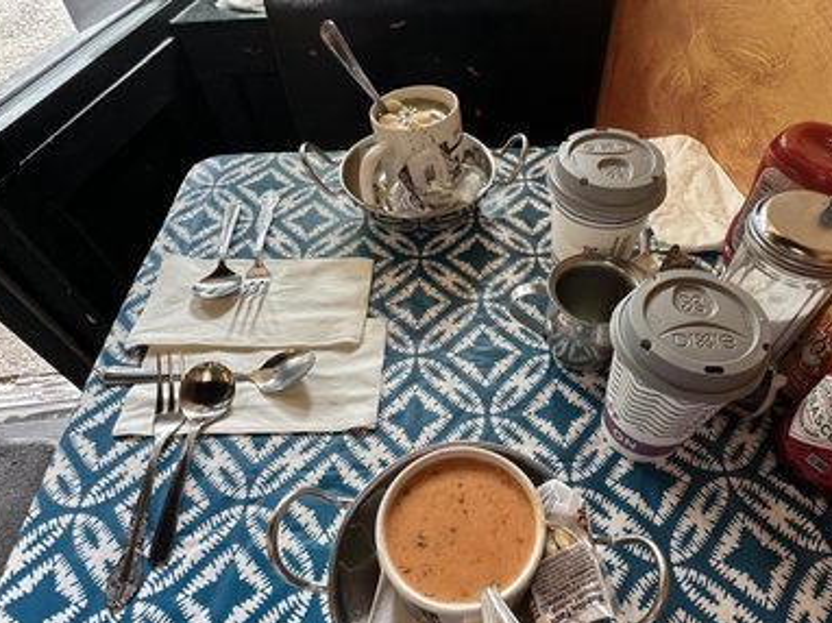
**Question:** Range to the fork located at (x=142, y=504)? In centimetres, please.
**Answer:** ~43.8cm.

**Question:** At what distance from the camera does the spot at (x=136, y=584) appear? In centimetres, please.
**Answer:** ~41.1cm.

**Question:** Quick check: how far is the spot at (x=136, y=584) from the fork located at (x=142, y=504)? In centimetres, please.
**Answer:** ~5.2cm.

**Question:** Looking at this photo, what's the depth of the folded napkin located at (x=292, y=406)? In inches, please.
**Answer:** ~19.2in.

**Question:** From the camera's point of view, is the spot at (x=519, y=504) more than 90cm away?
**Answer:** No.

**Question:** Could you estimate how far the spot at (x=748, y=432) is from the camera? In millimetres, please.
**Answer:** ~477mm.

